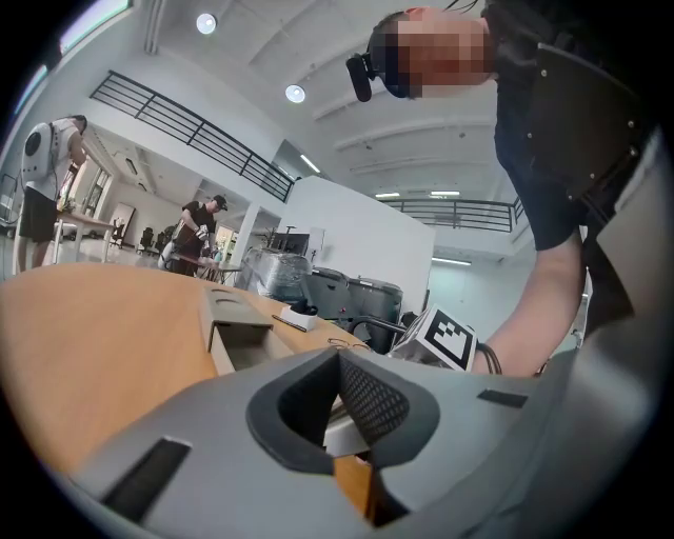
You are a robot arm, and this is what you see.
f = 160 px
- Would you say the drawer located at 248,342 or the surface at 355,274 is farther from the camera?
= surface at 355,274
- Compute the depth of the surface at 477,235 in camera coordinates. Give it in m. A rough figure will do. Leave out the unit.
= 3.5
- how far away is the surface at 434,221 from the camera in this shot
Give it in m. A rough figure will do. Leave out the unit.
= 4.6
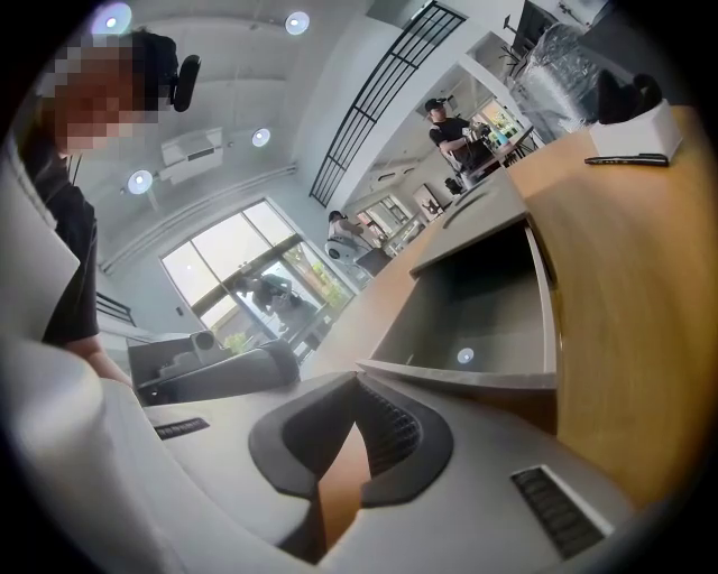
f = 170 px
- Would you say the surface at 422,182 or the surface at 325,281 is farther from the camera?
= surface at 422,182
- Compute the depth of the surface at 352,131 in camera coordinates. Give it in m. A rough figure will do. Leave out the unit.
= 4.0
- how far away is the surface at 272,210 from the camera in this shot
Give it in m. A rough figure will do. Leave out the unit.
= 5.7
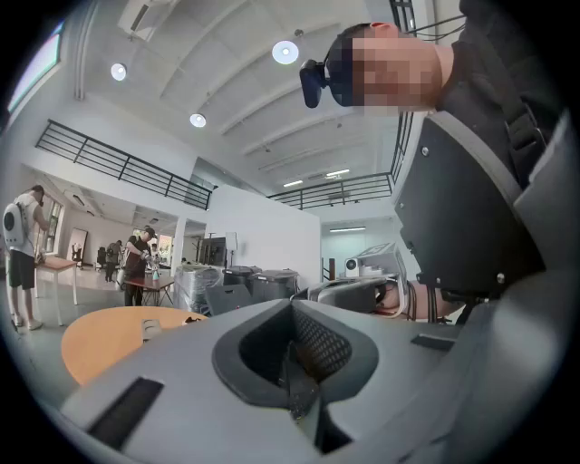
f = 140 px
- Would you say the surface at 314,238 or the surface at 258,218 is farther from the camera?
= surface at 258,218
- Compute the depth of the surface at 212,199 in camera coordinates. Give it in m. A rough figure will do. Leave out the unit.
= 5.4
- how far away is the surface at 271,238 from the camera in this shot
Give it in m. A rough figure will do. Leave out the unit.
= 3.5
